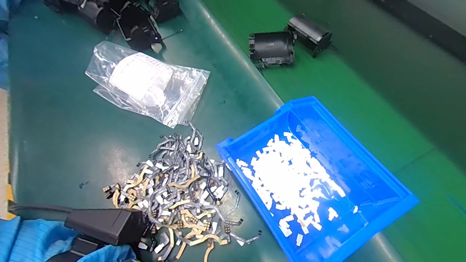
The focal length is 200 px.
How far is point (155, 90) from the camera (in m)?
0.265
